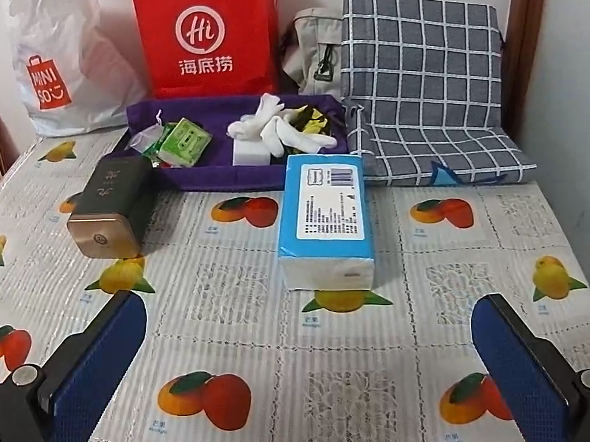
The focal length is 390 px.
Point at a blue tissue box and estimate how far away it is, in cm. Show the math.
Location: (324, 234)
Opposite edges: (279, 222), (369, 222)
Span in the image = 369 - 279 = 90 px
True span: about 8.8 cm
Depth = focal length * true span / span in the image = 390 * 8.8 / 90 = 38.1 cm
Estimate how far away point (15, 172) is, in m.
0.549
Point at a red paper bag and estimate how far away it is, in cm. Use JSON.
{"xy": [206, 15], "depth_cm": 56.3}
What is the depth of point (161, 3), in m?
0.548
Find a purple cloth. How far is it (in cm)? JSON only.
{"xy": [213, 172], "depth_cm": 47.7}
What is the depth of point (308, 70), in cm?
63.8
